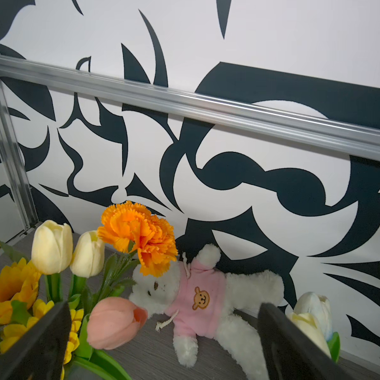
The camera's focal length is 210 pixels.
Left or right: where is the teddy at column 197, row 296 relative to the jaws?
right
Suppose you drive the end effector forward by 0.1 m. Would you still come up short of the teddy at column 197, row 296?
Yes
